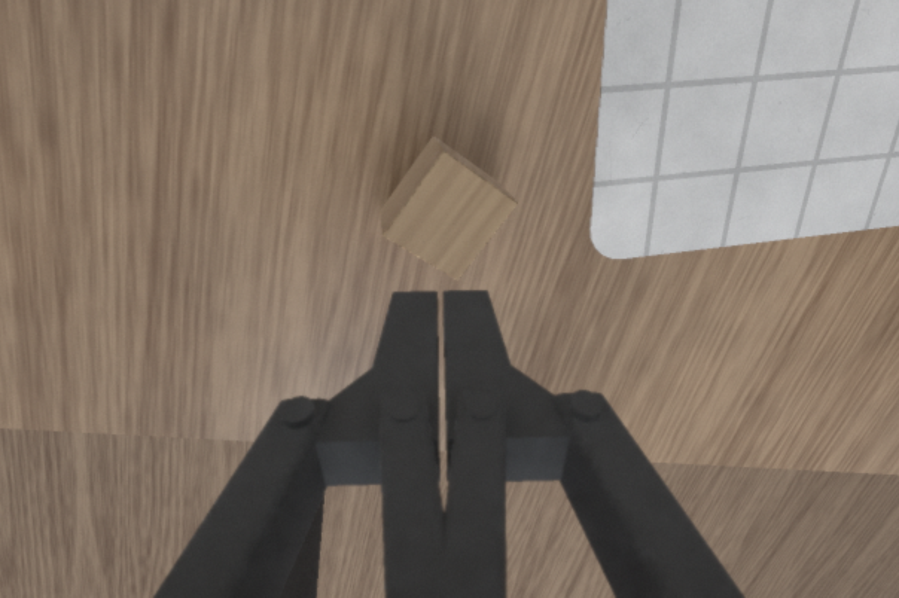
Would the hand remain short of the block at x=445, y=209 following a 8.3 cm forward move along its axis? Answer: nope
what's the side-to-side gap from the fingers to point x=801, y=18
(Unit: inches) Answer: right by 4.6 in
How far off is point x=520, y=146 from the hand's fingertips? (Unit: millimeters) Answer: 79 mm
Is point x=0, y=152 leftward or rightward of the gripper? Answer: left
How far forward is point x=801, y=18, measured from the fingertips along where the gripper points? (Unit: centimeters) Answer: 9.1 cm
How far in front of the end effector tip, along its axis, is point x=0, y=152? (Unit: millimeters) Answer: 54 mm
